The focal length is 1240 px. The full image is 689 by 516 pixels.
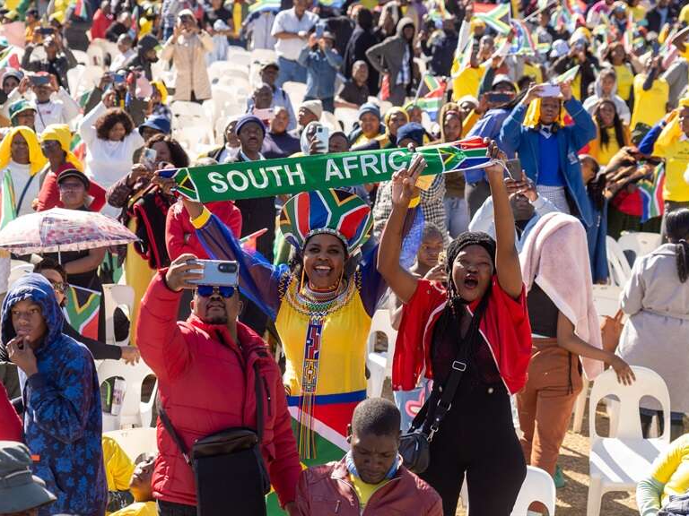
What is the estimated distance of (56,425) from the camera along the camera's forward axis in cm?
417

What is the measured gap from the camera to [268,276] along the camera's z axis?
5081 mm

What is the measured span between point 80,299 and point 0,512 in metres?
3.92

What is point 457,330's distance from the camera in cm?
470

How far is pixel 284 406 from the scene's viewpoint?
14.3 feet

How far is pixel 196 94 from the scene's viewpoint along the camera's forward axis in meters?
16.7

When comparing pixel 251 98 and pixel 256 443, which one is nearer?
pixel 256 443

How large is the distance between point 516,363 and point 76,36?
1819cm

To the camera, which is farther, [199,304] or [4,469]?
[199,304]

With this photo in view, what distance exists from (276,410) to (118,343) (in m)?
3.93

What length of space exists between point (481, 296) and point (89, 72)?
46.3 feet

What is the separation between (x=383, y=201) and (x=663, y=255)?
225 centimetres

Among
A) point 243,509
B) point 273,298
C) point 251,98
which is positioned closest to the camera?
point 243,509

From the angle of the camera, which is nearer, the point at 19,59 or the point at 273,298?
the point at 273,298

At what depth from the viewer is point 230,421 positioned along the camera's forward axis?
4.13m

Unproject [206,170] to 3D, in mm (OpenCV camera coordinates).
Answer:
(-532, -338, 4806)

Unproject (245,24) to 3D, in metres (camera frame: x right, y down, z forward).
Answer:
(-1.76, -4.16, 22.11)

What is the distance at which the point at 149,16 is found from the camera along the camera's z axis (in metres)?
21.3

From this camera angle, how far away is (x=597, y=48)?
782 inches

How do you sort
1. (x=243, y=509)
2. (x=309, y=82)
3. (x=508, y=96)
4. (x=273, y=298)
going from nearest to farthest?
(x=243, y=509), (x=273, y=298), (x=508, y=96), (x=309, y=82)

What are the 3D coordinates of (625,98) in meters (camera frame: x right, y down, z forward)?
(3.60, -2.04, 15.87)

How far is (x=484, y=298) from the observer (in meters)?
4.71

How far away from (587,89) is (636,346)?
30.5 feet
